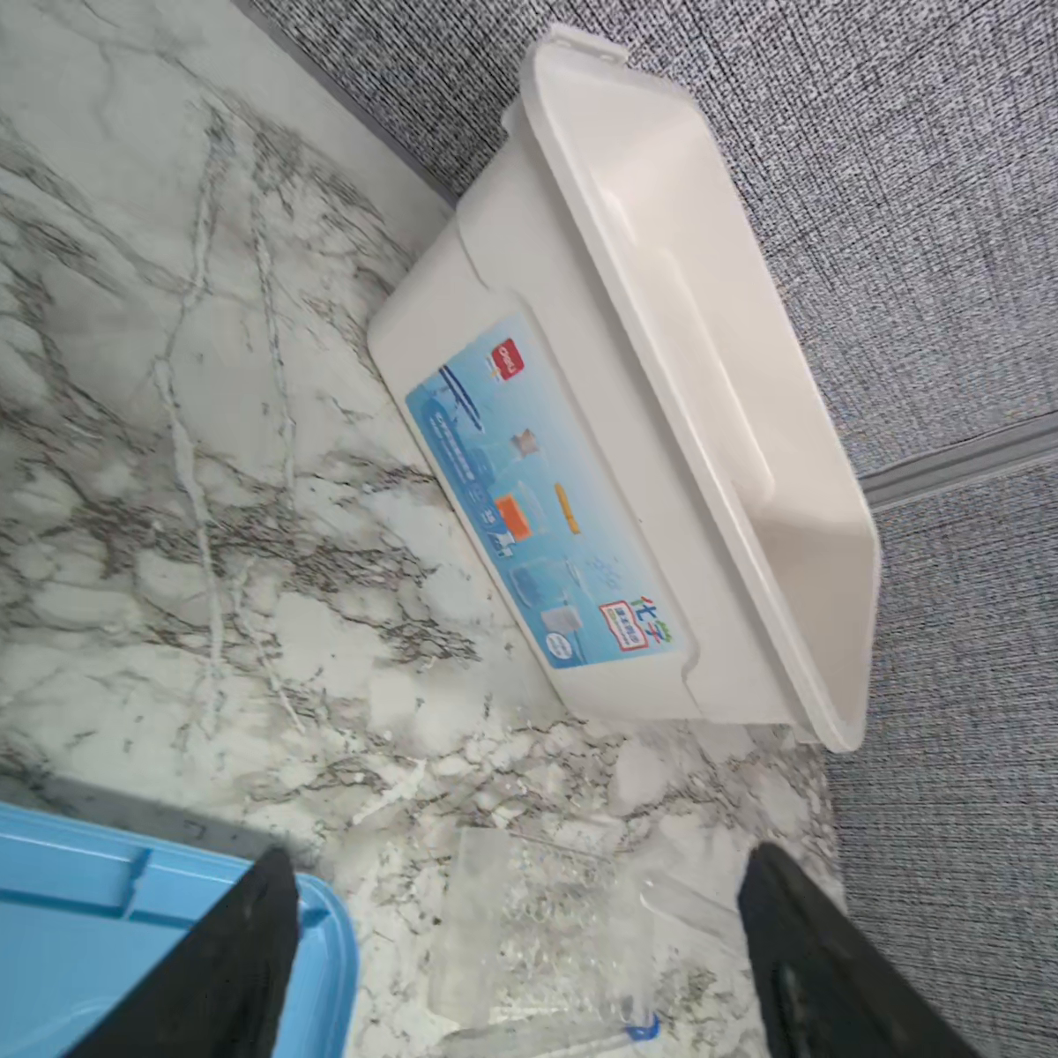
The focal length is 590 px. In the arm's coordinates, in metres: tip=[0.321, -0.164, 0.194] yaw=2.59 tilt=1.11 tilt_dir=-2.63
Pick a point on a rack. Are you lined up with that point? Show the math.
Rack: at (527, 924)
Going straight down, the gripper lands at: (163, 861)
Error right in the image ~ 0.197 m
Error up in the image ~ -0.035 m
Image right, in the arm's axes = (cos(yaw), sin(yaw)) = (cos(2.59), sin(2.59)) = (-0.852, 0.524)
Image up, in the arm's axes = (-sin(yaw), cos(yaw)) = (-0.524, -0.852)
Move = error right * image right + error up * image up = 0.197 * (-0.852, 0.524) + (-0.035) * (-0.524, -0.852) = (-0.150, 0.133) m
Goal = tip + move = (0.321, -0.164) + (-0.150, 0.133) = (0.171, -0.031) m
Length of the move = sqrt((-0.150)**2 + 0.133**2) = 0.200 m
Lined up (within 0.02 m)? 0.200 >= 0.02, so no
